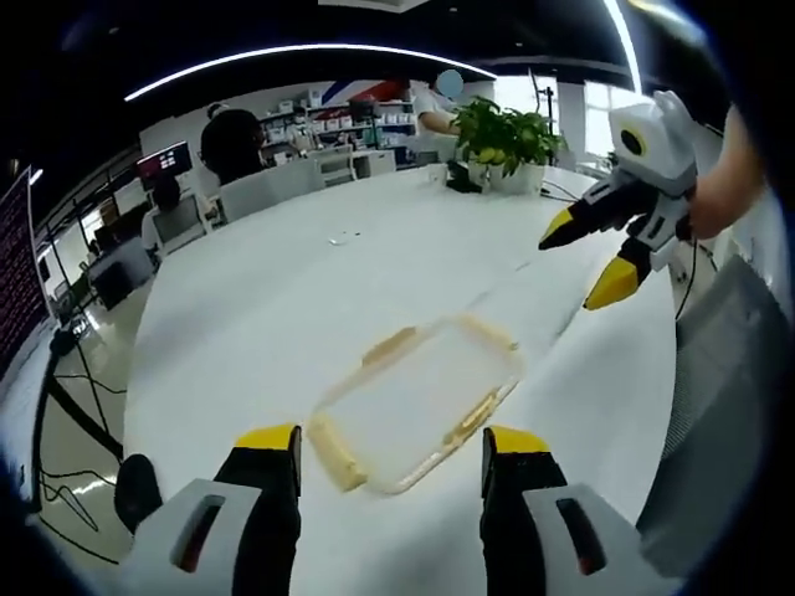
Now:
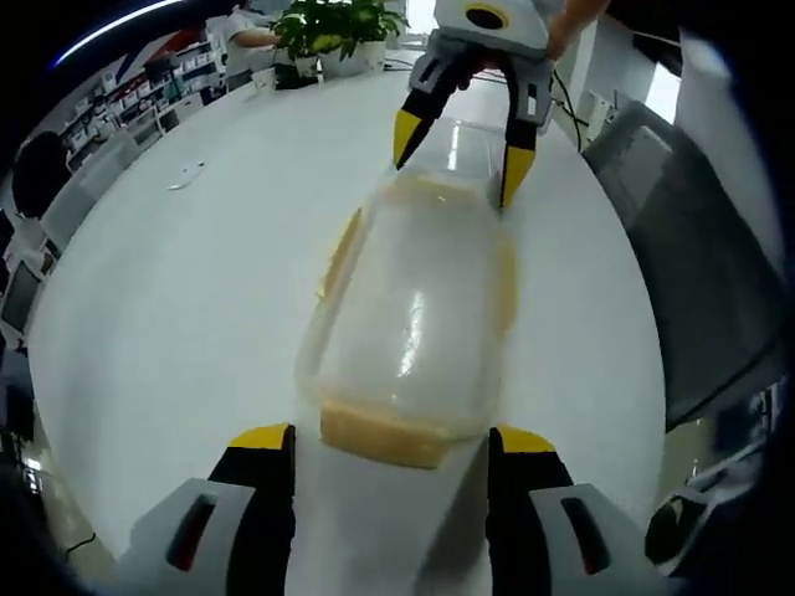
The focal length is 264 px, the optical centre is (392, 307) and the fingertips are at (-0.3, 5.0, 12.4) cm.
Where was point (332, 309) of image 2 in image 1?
[360, 379]
